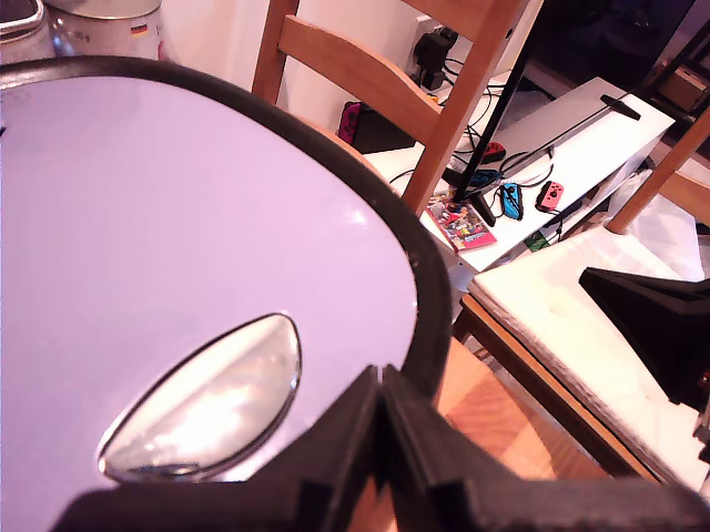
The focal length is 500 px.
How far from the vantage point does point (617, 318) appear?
0.28 meters

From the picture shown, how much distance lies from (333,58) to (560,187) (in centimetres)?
95.4

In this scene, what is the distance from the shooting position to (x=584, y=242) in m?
1.11

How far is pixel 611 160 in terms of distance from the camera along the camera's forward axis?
1.73 metres

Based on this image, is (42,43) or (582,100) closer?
(42,43)

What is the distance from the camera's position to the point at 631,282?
0.27 meters

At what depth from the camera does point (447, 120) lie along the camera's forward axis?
0.69 m

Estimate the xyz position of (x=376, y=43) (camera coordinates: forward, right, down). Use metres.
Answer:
(1.223, 0.044, -0.535)

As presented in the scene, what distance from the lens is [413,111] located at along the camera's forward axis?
0.73 meters

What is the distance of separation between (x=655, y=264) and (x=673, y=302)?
997 millimetres

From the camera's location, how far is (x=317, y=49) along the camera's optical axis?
0.82 metres

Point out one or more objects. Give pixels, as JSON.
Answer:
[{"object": "cushioned seat", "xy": [576, 334]}, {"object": "oval silver inset", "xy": [211, 400]}]

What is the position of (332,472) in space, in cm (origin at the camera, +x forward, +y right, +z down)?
(8.0, -0.4, 3.3)

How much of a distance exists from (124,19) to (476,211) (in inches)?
40.34

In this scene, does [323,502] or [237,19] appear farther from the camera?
[237,19]

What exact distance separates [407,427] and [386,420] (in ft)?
0.05

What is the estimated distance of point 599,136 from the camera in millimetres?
1828

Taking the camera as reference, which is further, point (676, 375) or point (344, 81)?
point (344, 81)
